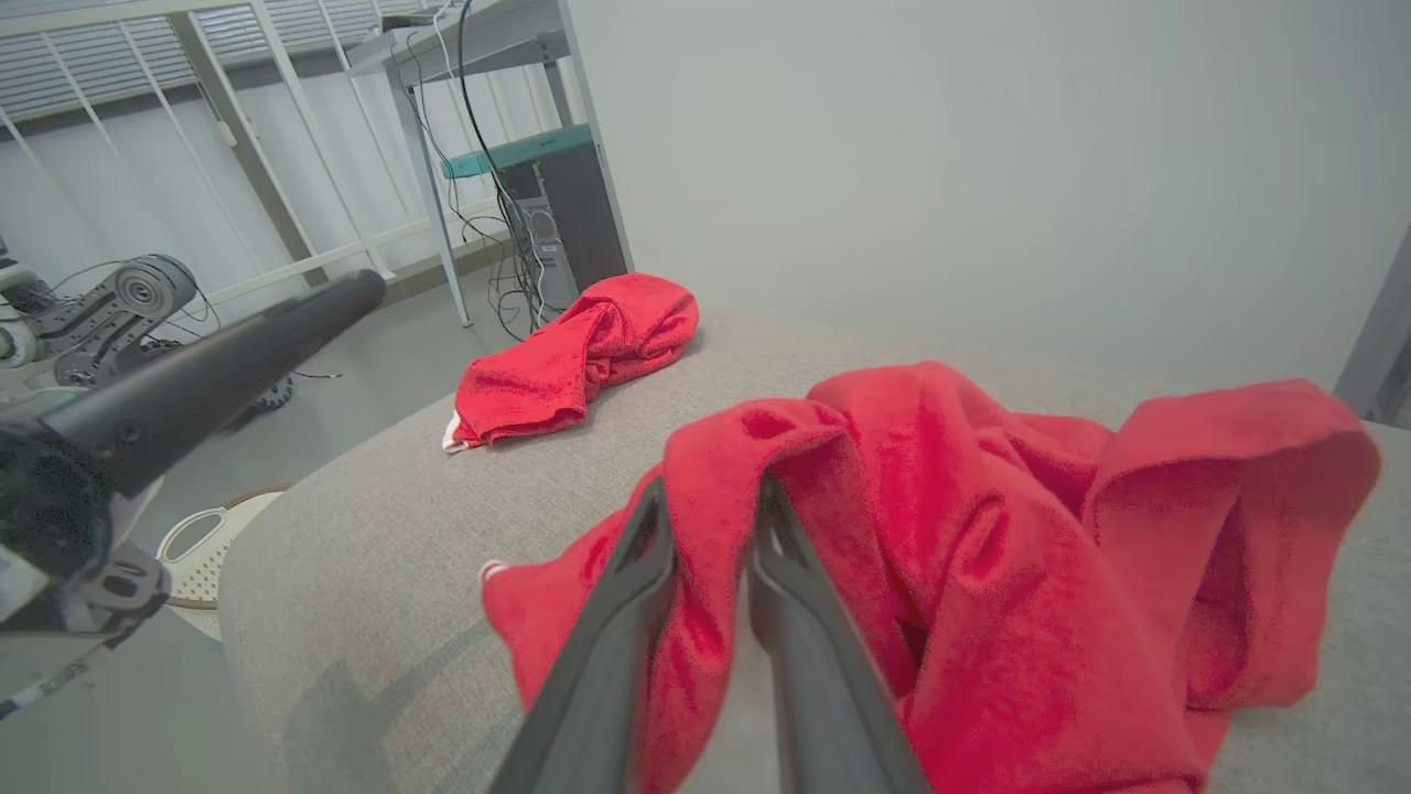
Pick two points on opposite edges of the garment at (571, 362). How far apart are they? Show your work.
Physical span: about 24.9 cm
Opposite edges: (442, 446), (685, 289)
Span in the image = sqrt((685 - 442)^2 + (446 - 289)^2) = 289 px
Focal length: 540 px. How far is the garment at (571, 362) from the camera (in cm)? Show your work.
Depth = focal length * physical span / span in the image = 540 * 24.9 / 289 = 46.5 cm
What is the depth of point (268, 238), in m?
2.087
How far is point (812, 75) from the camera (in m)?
0.637
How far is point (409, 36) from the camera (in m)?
1.160
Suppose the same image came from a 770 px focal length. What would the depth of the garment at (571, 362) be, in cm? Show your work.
Depth = focal length * physical span / span in the image = 770 * 24.9 / 289 = 66.3 cm
